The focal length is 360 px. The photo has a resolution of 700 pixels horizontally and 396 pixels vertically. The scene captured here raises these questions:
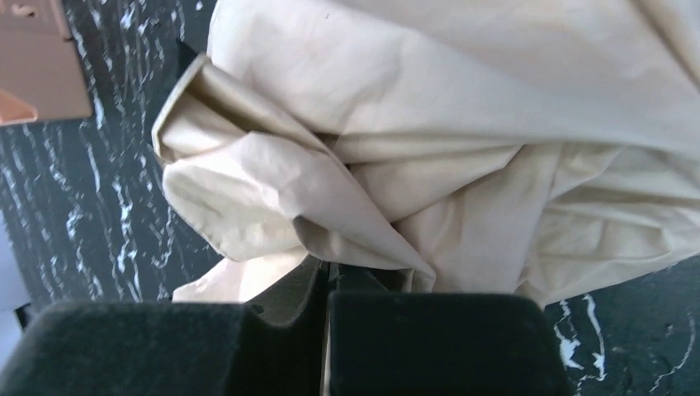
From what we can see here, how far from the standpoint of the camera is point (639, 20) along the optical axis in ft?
0.35

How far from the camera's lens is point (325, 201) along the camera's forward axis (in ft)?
0.35

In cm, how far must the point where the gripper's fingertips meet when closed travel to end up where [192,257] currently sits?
20.8

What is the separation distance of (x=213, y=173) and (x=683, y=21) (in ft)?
0.50

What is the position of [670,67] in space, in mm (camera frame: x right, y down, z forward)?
(96, -41, 107)

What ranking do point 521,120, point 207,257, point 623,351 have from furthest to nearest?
point 207,257, point 623,351, point 521,120

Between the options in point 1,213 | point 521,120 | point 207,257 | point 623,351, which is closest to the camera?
point 521,120

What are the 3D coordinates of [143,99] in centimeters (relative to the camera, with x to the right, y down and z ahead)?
(-16.5, -8.1, 28.2)

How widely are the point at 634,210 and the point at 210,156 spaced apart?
0.475 feet

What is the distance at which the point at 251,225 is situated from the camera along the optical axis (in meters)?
0.13

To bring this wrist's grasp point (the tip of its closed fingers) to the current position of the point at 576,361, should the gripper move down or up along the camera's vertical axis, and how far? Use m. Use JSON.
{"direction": "down", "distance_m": 0.058}

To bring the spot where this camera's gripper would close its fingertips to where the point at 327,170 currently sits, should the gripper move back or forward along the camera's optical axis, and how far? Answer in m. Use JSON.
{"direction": "back", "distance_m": 0.037}

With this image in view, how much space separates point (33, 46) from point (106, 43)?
6.2cm

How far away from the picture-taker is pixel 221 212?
0.13 metres

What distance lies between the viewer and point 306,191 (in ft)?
0.35

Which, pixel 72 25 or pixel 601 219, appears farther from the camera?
pixel 72 25

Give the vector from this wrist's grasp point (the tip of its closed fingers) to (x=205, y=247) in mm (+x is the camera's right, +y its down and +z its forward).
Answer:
(-112, 21, 146)

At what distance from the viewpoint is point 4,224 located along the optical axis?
1.835 ft

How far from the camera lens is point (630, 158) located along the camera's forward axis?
0.387ft

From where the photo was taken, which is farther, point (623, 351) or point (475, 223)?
point (623, 351)

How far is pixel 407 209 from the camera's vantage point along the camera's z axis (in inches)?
5.12

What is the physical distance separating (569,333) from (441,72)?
0.14 metres

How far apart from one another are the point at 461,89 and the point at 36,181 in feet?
1.77

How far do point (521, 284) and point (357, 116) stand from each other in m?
0.09

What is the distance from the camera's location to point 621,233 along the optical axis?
12.6cm

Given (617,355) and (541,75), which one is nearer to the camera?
(541,75)

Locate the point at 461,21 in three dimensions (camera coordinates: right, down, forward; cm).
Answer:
(3.7, -6.0, 11.9)
